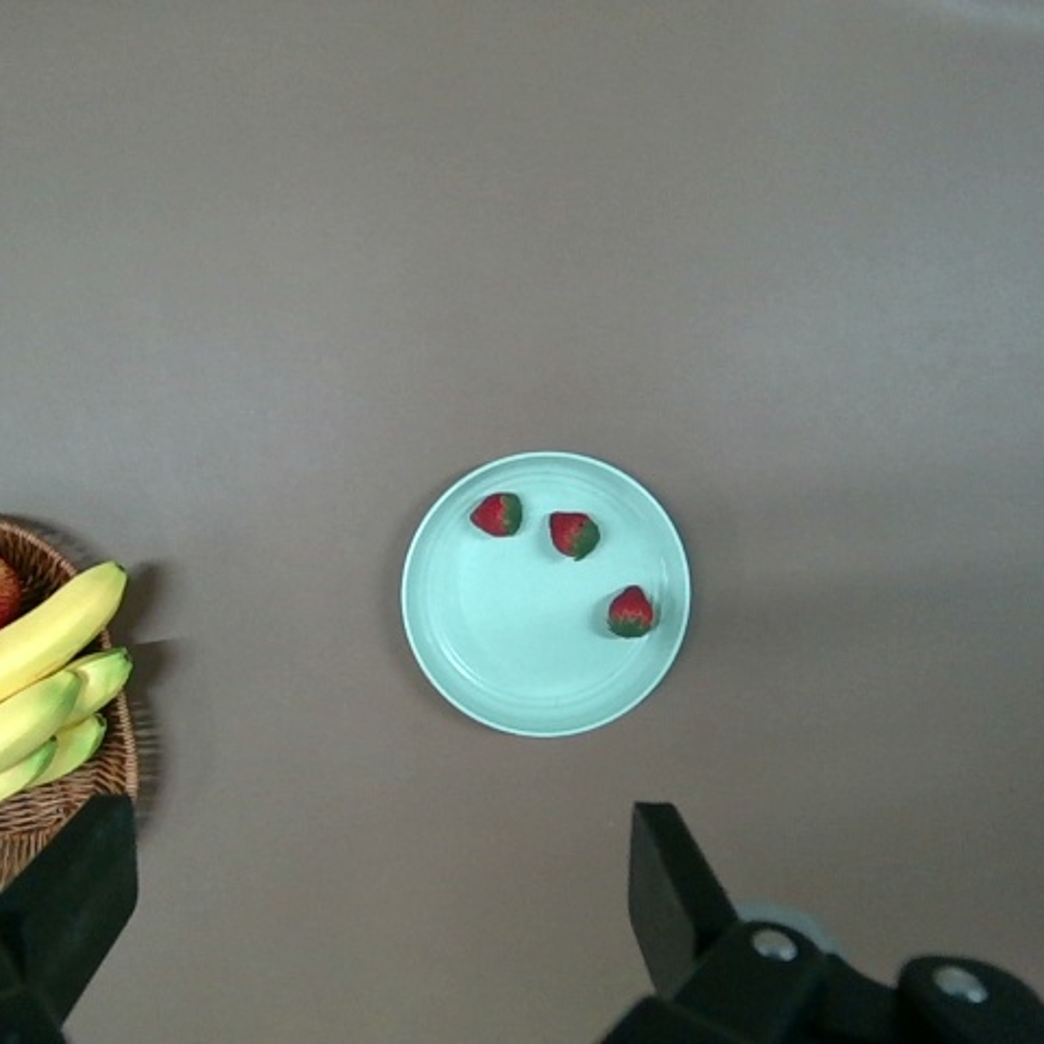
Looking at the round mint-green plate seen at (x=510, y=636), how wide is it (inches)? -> 7.8in.
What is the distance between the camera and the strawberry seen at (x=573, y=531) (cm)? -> 57.4cm.
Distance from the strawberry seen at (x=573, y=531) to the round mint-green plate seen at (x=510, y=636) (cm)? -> 8.9cm.
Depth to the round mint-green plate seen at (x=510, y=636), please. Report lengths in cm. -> 60.2cm.
